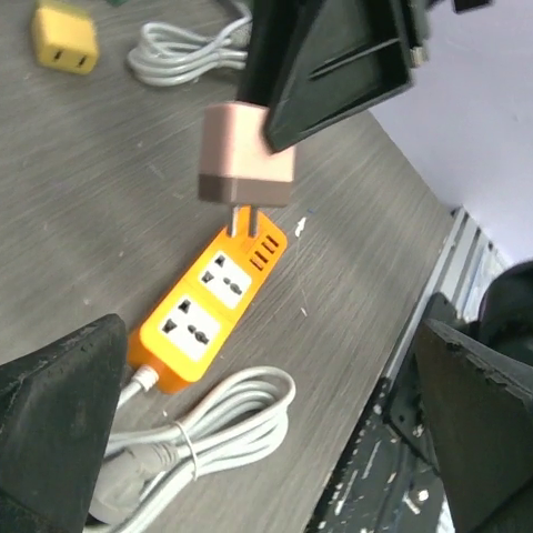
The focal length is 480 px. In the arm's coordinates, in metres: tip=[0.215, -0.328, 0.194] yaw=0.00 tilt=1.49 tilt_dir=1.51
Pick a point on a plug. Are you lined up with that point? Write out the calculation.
Plug: at (63, 24)
Going straight down, the gripper lands at: (82, 444)
Error right in the picture ≈ -0.091 m
Error up in the picture ≈ 0.278 m
Picture right, in the arm's axes = (cos(yaw), sin(yaw)) = (cos(0.00), sin(0.00)) = (1.000, 0.000)
Picture up, in the arm's axes = (-sin(yaw), cos(yaw)) = (0.000, 1.000)
Move = error right * picture right + error up * picture up = -0.091 * (1.000, 0.000) + 0.278 * (0.000, 1.000) = (-0.091, 0.278) m
New position = tip + move = (0.215, -0.328) + (-0.091, 0.278) = (0.124, -0.050) m
Distance to move = sqrt((-0.091)^2 + 0.278^2) = 0.293 m
Lined up (within 0.02 m)? 0.293 >= 0.02, so no
